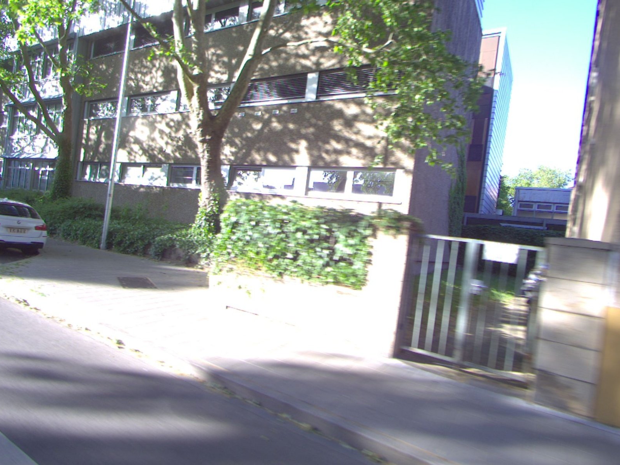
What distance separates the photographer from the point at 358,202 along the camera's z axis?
46.8 feet

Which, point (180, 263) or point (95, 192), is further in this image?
point (95, 192)

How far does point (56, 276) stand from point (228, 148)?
11.3m

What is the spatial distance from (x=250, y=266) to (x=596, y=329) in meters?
4.32

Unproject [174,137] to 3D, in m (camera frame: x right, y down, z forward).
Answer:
(-7.05, -4.76, 19.99)

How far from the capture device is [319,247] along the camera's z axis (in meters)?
5.39

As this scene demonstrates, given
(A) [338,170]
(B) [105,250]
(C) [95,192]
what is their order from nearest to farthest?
(B) [105,250] → (A) [338,170] → (C) [95,192]

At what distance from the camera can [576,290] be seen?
12.3ft

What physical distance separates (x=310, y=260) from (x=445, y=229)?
48.1 feet

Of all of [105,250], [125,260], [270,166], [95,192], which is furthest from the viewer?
[95,192]

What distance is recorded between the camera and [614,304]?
3620 millimetres

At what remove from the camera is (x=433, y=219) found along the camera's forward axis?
53.6ft

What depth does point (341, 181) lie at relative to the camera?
18.2m

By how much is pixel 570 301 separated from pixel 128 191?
22304 mm

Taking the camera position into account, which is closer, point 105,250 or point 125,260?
point 125,260

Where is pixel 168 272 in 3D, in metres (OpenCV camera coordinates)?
(-3.56, 0.97, 9.56)

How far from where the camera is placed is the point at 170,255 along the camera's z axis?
11.4 metres

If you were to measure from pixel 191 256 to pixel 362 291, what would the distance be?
7255mm

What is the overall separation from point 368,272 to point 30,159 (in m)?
30.1

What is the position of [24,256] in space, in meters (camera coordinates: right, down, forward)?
(-7.96, 0.66, 10.64)

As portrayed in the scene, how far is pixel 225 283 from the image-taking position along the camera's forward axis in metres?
6.16

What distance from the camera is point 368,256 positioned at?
16.1ft

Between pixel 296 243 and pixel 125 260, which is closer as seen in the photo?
pixel 296 243
